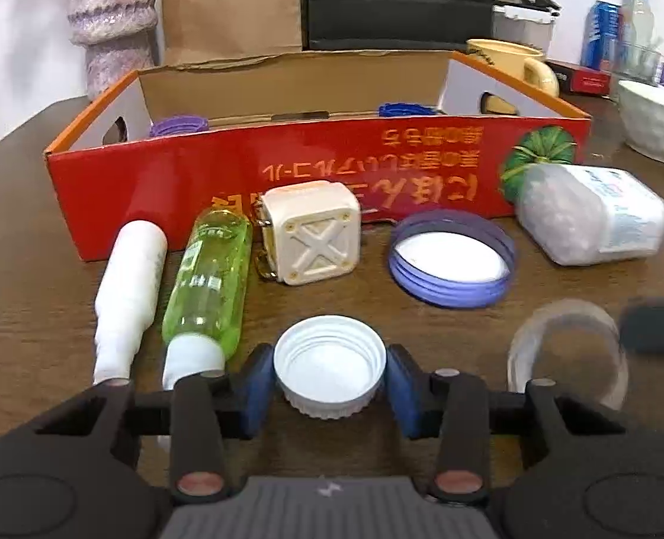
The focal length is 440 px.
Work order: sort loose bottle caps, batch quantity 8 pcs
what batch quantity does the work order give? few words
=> 8 pcs
is the green bottle @ [210, 278] further away than 8 cm from cam
=> yes
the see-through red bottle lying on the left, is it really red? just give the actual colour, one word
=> Green
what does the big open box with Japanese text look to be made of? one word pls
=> Cardboard
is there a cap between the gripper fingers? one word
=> Yes
